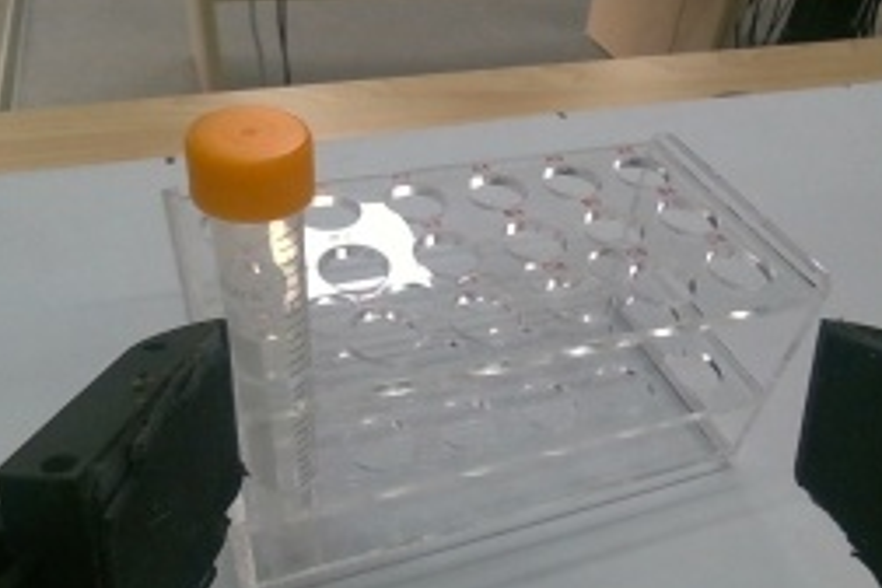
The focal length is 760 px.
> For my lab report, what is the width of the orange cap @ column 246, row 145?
0.8 inches
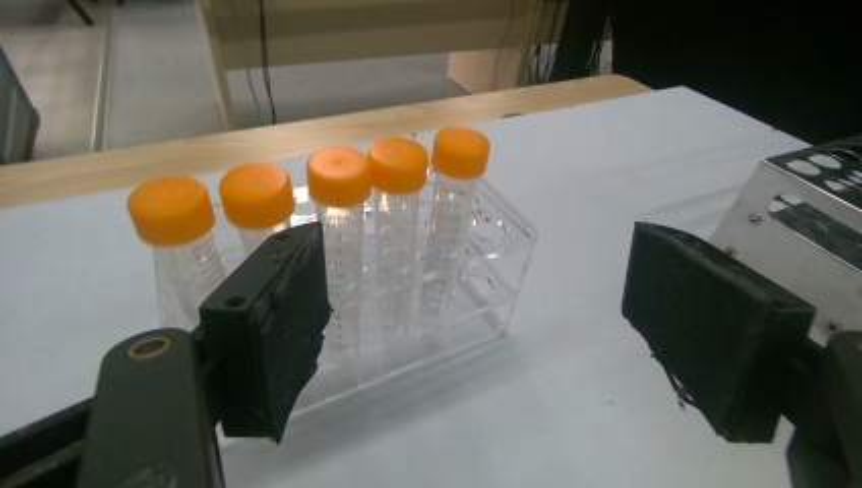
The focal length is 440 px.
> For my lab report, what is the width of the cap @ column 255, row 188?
0.8 inches
